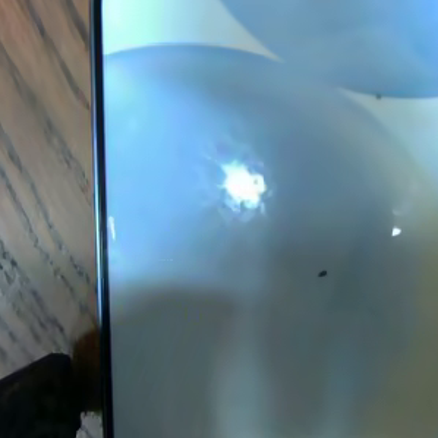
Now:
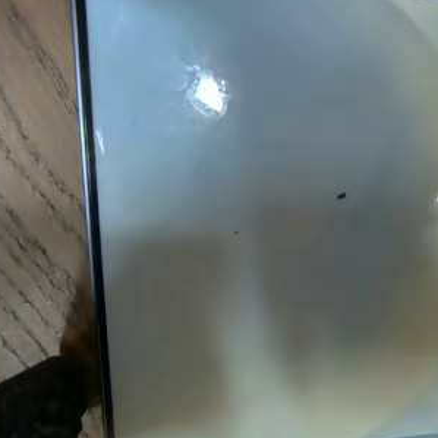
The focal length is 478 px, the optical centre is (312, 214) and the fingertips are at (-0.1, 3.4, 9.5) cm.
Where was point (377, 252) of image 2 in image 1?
[361, 322]
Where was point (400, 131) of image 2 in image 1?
[374, 211]
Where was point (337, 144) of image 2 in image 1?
[318, 223]
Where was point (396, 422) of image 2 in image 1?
out of view
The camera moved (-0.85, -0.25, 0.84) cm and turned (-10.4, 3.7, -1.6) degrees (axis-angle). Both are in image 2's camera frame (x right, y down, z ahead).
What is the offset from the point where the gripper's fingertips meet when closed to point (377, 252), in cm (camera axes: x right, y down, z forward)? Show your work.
In image 1: (361, 322)
Lens distortion: small
Without the rotation = (361, 322) rotated by (10.4, -3.7, 1.6) degrees = (327, 234)
Parallax in x = 327 - 377 = -50 px
Pixels from centre = 327 - 312 = 15 px
Depth = (focal length × move right - pixels from centre × move ahead) / parallax = (478 × (-0.85) - 15 × 0.84) / (-50) = (-406.3 - 12.6) / (-50) = -418.9 / (-50) = 8.4 cm
Right of the camera = (x - centre x) × depth / focal length = (377 - 312) × 8.4 / 478 = 1.1 cm
Down from the camera = (y - centre y) × depth / focal length = (252 - 214) × 8.4 / 478 = 0.7 cm
Offset = (right, down, depth) - fingertips = (1.1, 0.7, 8.4) - (-0.1, 3.4, 9.5) = (1.2, -2.7, -1.1) cm
Is that point where the fingertips would close? no
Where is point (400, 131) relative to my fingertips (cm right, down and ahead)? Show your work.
In image 1: (374, 211)
Lens distortion: small
Without the rotation = (374, 211) rotated by (10.4, -3.7, 1.6) degrees = (345, 125)
Parallax in x = 345 - 400 = -55 px
Pixels from centre = 345 - 312 = 33 px
Depth = (focal length × move right - pixels from centre × move ahead) / parallax = (478 × (-0.85) - 33 × 0.84) / (-55) = (-406.3 - 27.72) / (-55) = -434.02 / (-55) = 7.9 cm
Right of the camera = (x - centre x) × depth / focal length = (400 - 312) × 7.9 / 478 = 1.5 cm
Down from the camera = (y - centre y) × depth / focal length = (131 - 214) × 7.9 / 478 = -1.4 cm
Offset = (right, down, depth) - fingertips = (1.5, -1.4, 7.9) - (-0.1, 3.4, 9.5) = (1.6, -4.8, -1.6) cm
Is that point where the fingertips would close? no
